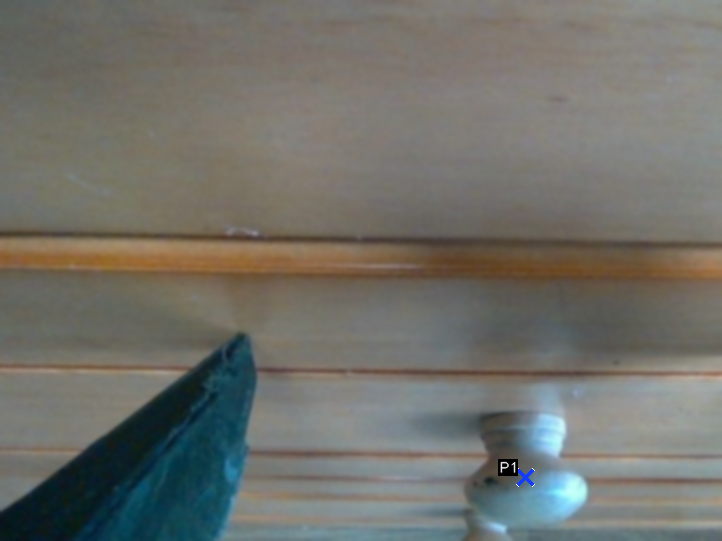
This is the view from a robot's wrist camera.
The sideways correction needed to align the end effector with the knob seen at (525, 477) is 0.006 meters right.
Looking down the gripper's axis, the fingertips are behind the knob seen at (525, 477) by 0.008 meters.
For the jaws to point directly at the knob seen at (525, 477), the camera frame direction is down.
